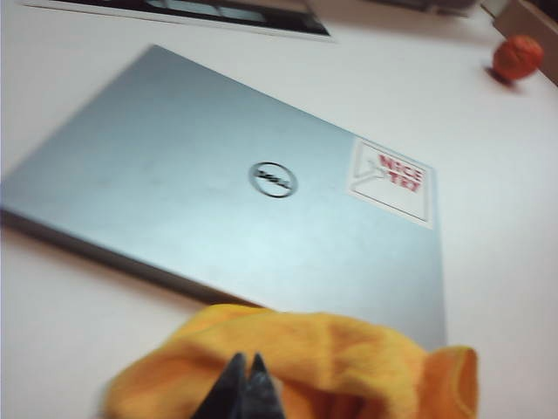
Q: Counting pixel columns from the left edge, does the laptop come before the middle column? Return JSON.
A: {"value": "yes"}
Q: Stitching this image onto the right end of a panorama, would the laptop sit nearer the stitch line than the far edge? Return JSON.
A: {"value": "yes"}
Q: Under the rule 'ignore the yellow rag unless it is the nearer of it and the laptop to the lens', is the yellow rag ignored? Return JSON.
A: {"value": "no"}
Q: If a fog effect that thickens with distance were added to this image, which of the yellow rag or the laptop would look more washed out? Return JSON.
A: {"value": "the laptop"}
